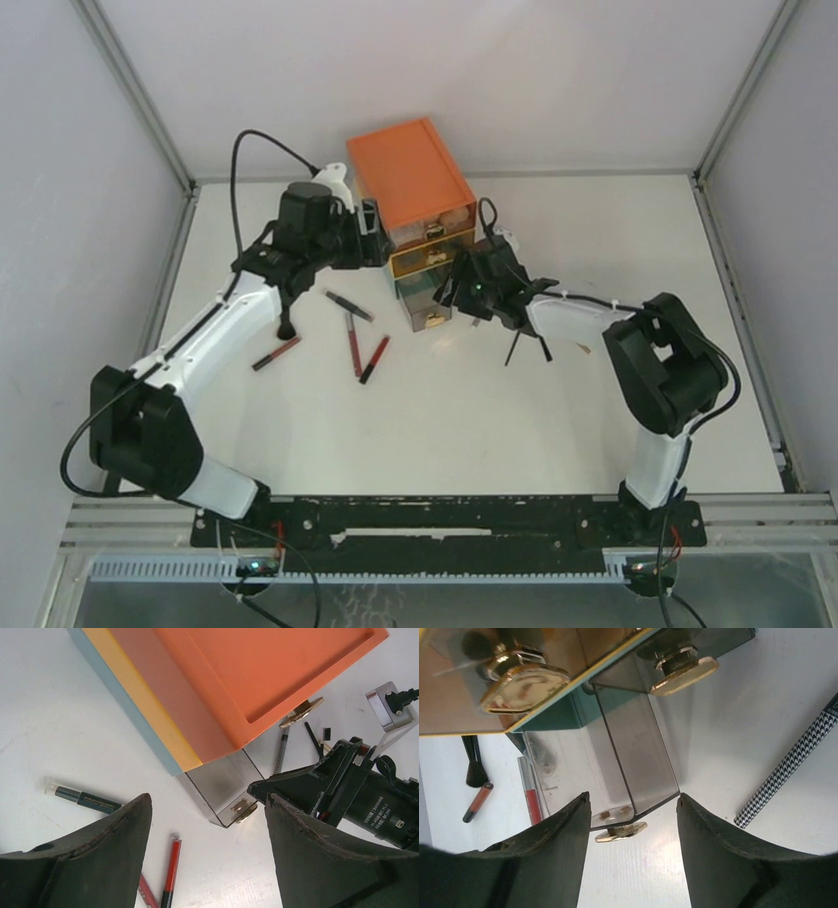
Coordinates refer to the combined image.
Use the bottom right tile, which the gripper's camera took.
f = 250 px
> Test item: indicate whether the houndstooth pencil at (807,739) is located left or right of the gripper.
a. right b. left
a
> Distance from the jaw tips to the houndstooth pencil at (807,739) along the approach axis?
0.021 m
